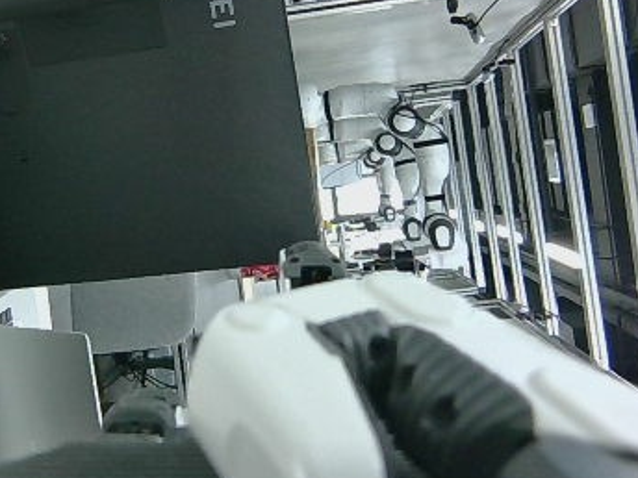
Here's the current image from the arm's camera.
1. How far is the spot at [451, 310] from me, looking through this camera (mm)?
~117 millimeters
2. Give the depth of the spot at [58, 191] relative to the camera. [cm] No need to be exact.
~78 centimeters
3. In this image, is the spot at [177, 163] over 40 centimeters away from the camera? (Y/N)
Y
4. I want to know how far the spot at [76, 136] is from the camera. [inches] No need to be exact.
~30 inches
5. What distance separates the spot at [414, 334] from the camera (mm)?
~110 millimeters
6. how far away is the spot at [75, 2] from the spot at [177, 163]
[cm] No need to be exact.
~17 centimeters
